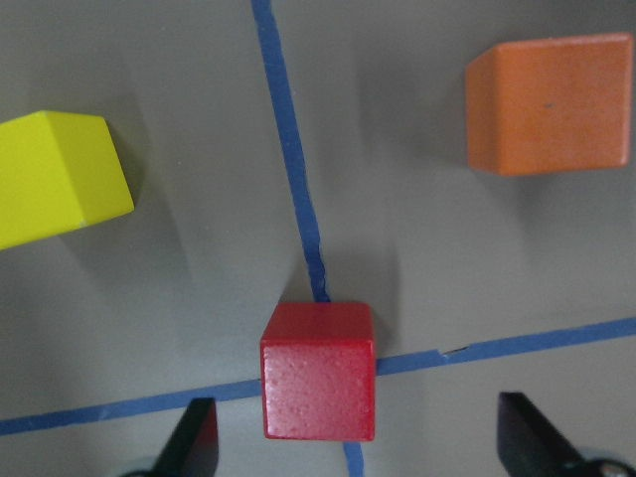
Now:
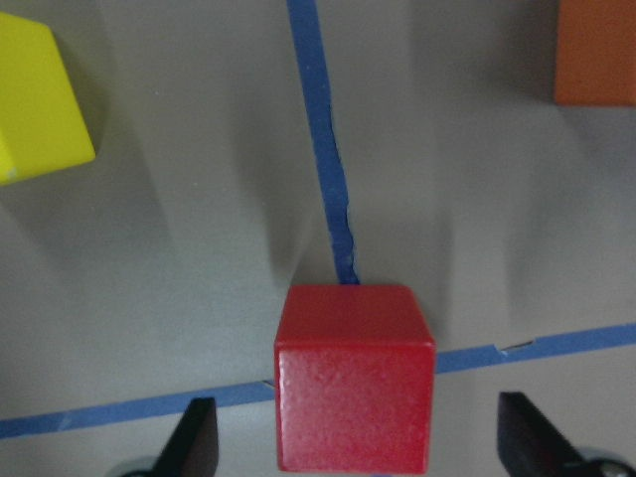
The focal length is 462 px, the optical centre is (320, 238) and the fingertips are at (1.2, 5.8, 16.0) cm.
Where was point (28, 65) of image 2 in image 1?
[91, 148]
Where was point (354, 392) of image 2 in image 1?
[317, 377]
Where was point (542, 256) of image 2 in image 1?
[469, 281]
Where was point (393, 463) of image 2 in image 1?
[348, 432]
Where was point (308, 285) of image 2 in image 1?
[291, 303]
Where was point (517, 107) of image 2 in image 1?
[441, 171]
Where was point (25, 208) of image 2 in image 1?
[81, 244]
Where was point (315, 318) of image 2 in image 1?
[292, 325]
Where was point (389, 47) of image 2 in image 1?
[345, 128]
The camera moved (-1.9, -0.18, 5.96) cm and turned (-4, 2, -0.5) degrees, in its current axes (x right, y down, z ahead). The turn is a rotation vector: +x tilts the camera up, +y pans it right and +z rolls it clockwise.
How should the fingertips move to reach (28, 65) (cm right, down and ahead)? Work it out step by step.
Match in image 1: (91, 148)
Lens distortion: small
Without the rotation = (91, 148) rotated by (4, -2, 0.5) degrees = (67, 110)
Disparity in y = 110 - 65 = 45 px
Pixels from centre = 110 - 238 = -128 px
Depth = (focal length * move down - pixels from centre * move ahead) / disparity = (462 * (-0.18) - (-128) * 5.96) / 45 = (-83.16 - (-762.88)) / 45 = 679.72 / 45 = 15.1 cm
Right of the camera = (x - centre x) * depth / focal length = (28 - 320) * 15.1 / 462 = -9.5 cm
Down from the camera = (y - centre y) * depth / focal length = (65 - 238) * 15.1 / 462 = -5.7 cm
Offset = (right, down, depth) - fingertips = (-9.5, -5.7, 15.1) - (1.2, 5.8, 16.0) = (-10.7, -11.5, -0.9) cm
Would closing now pinch that exact spot? no
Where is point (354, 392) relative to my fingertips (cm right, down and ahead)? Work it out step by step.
Match in image 1: (317, 377)
Lens distortion: small
Without the rotation = (317, 377) rotated by (4, -2, 0.5) degrees = (300, 342)
Disparity in x = 300 - 354 = -54 px
Pixels from centre = 300 - 320 = -20 px
Depth = (focal length * move right - pixels from centre * move ahead) / disparity = (462 * (-1.9) - (-20) * 5.96) / (-54) = (-877.8 - (-119.2)) / (-54) = -758.6 / (-54) = 14.0 cm
Right of the camera = (x - centre x) * depth / focal length = (354 - 320) * 14.0 / 462 = 1.0 cm
Down from the camera = (y - centre y) * depth / focal length = (392 - 238) * 14.0 / 462 = 4.7 cm
Offset = (right, down, depth) - fingertips = (1.0, 4.7, 14.0) - (1.2, 5.8, 16.0) = (-0.2, -1.1, -2.0) cm
Would closing now pinch that exact spot? maybe
